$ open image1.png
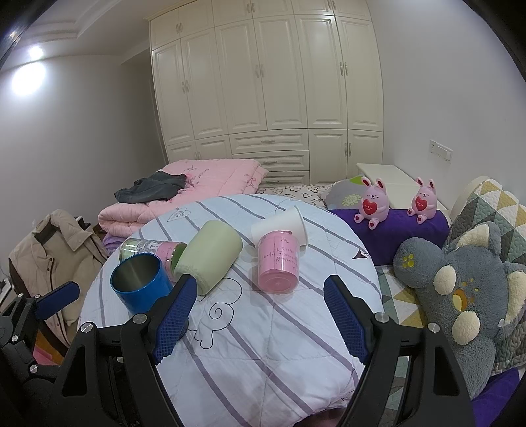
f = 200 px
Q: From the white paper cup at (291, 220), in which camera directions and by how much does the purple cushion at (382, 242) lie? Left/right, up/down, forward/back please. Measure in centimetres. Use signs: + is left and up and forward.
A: [-39.2, -7.1, +31.5]
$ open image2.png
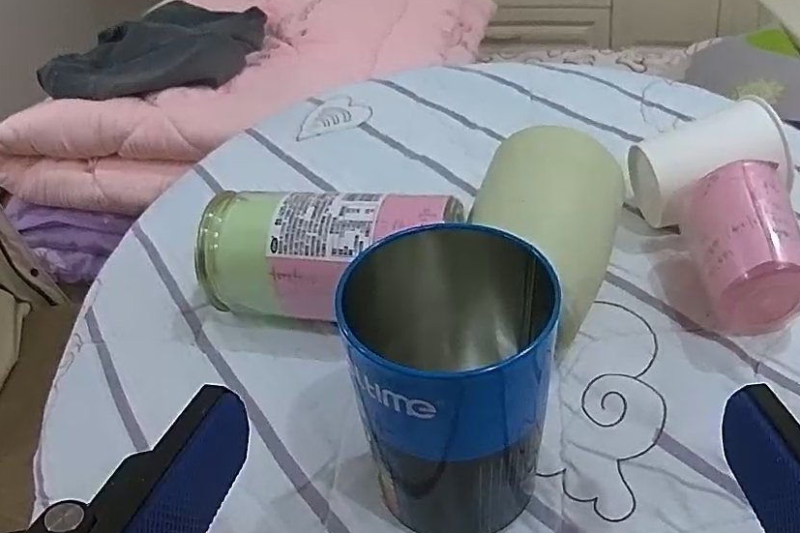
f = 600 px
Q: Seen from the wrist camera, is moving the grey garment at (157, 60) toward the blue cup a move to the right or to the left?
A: right
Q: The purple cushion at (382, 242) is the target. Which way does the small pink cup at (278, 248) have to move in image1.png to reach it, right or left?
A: right
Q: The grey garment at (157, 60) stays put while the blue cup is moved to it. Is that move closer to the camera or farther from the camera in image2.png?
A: farther
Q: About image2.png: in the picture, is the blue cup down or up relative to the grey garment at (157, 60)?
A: down
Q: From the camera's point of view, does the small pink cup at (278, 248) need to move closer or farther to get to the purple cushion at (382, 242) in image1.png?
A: farther
